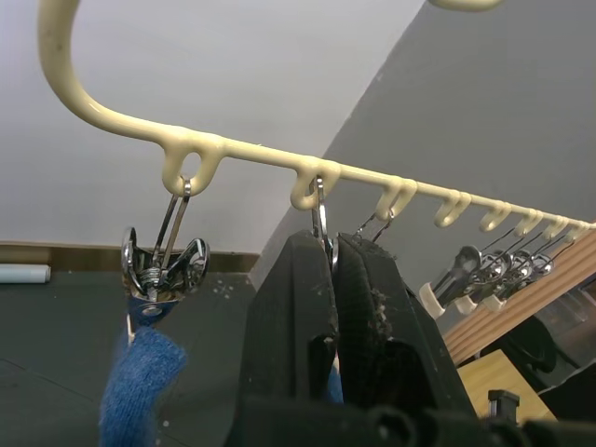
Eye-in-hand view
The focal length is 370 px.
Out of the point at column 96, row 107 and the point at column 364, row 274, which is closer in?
The point at column 364, row 274 is nearer.
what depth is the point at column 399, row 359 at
That's 6 cm.
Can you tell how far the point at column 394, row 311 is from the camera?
It's about 7 cm away.
